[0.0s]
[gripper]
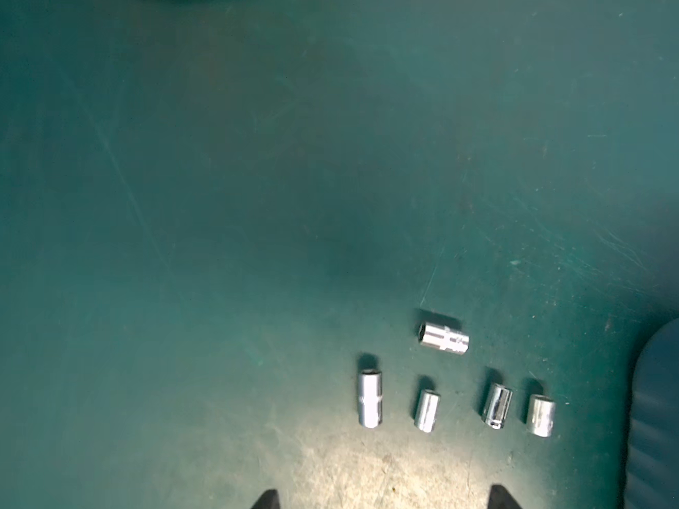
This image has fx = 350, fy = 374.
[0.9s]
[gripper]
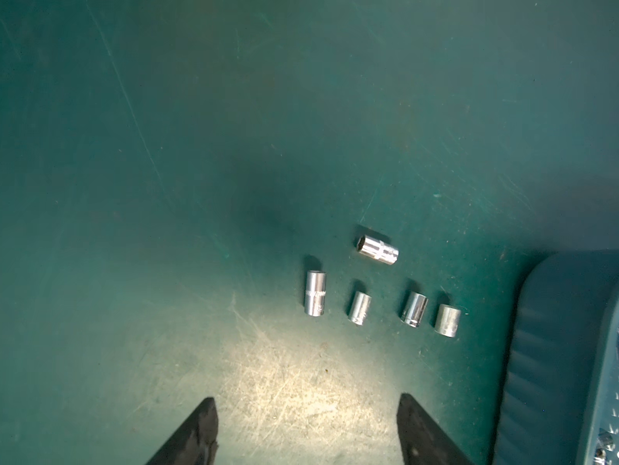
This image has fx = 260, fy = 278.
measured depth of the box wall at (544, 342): 6.7 in
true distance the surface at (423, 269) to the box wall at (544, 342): 3.4 in
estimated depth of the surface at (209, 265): 6.1 in
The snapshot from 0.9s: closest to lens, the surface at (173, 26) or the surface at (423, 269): The surface at (173, 26)
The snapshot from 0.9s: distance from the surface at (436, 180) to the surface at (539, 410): 6.1 in
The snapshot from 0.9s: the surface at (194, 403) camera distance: 6.2 in
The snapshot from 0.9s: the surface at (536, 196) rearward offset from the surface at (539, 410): 1.3 in
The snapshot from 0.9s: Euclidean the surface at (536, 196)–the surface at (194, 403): 10.9 in
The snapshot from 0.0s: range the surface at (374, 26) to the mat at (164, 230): 5.6 in
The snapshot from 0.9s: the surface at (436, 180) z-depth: 7.1 in
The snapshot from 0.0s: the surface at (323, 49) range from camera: 7.3 in
